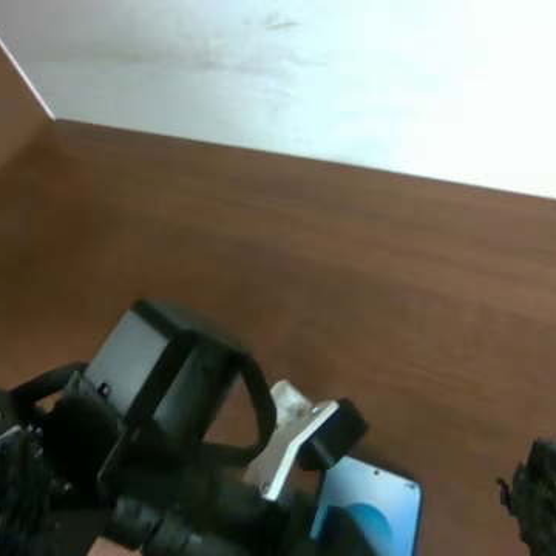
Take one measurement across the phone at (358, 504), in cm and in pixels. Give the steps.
Real size ≈ 7.2 cm
Endpoints: (320, 495), (419, 519)
Size in the image = √((419 − 320)² + (519 − 495)²) = 102 px
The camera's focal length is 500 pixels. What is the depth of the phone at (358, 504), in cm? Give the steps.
Distance from the camera = focal length × real size / size in the image = 500 × 7.2 / 102 = 35.3 cm
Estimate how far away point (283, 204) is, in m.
0.603
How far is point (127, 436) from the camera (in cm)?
21.5
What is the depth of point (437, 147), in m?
0.535
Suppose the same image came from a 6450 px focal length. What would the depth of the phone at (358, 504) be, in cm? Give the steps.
Distance from the camera = focal length × real size / size in the image = 6450 × 7.2 / 102 = 455.3 cm
